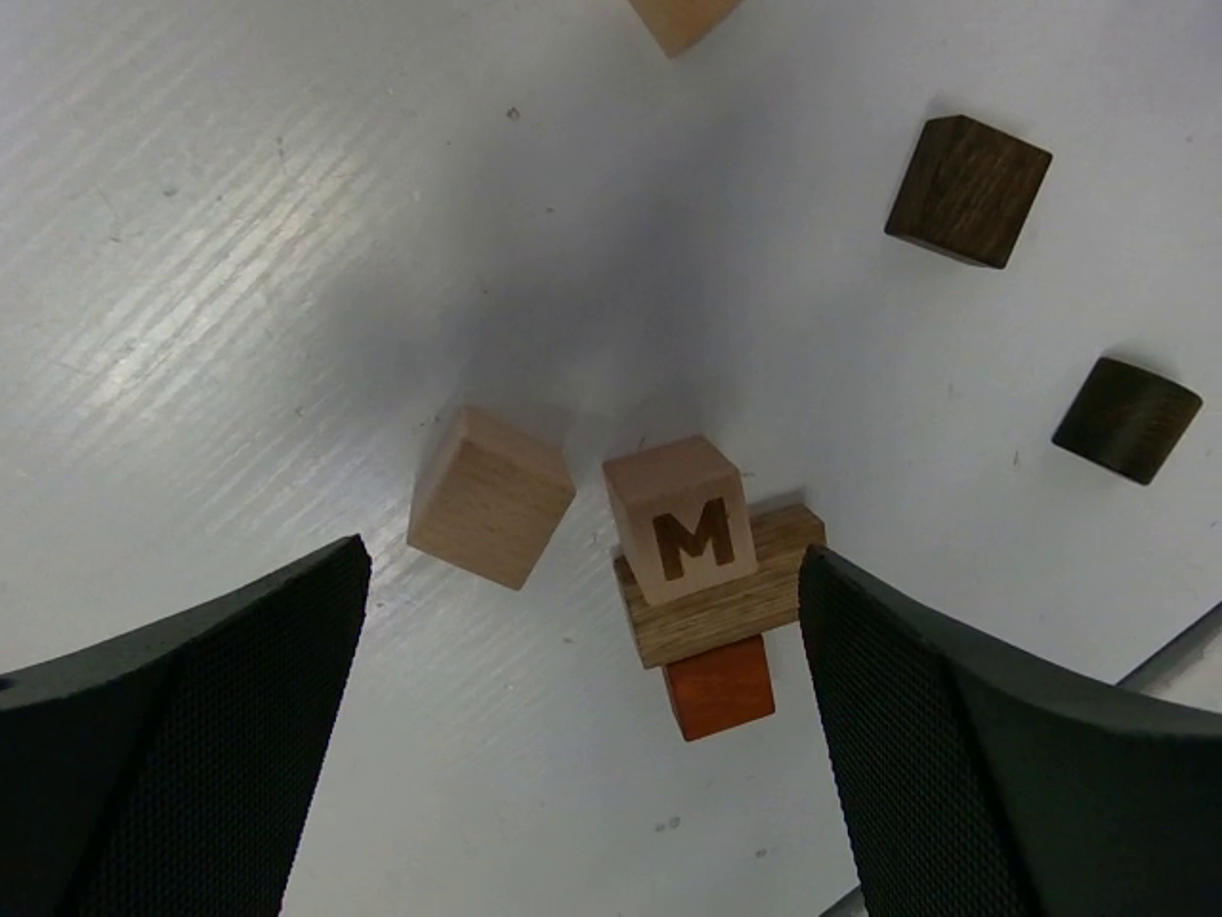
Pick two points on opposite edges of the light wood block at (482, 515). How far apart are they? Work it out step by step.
Real span ≈ 3.6 cm
Edge pixels: (457, 566), (523, 434)
Span in pixels = √((523 − 457)² + (566 − 434)²) = 148 px
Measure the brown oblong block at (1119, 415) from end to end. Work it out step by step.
Real span ≈ 3.2 cm
Edge pixels: (1077, 394), (1176, 444)
Span in pixels = √((1176 − 1077)² + (444 − 394)²) = 111 px
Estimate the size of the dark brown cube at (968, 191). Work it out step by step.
Real span ≈ 3.2 cm
Edge pixels: (910, 168), (1027, 215)
Span in pixels = √((1027 − 910)² + (215 − 168)²) = 126 px
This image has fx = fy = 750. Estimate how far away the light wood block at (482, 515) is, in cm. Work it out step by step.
Depth = focal length × real span ÷ span in pixels = 750 × 3.6 ÷ 148 = 18.2 cm
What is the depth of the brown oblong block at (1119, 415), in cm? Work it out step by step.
Depth = focal length × real span ÷ span in pixels = 750 × 3.2 ÷ 111 = 21.6 cm
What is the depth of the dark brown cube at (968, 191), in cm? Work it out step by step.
Depth = focal length × real span ÷ span in pixels = 750 × 3.2 ÷ 126 = 19.0 cm
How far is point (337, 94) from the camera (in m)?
0.165
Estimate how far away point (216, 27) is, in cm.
15.7
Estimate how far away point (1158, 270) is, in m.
0.218
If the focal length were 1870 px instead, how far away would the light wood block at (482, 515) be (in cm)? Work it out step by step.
Depth = focal length × real span ÷ span in pixels = 1870 × 3.6 ÷ 148 = 45.5 cm
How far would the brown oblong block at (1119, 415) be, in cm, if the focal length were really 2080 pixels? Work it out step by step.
Depth = focal length × real span ÷ span in pixels = 2080 × 3.2 ÷ 111 = 60.0 cm
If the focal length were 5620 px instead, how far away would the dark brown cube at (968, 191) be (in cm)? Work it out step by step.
Depth = focal length × real span ÷ span in pixels = 5620 × 3.2 ÷ 126 = 142.7 cm
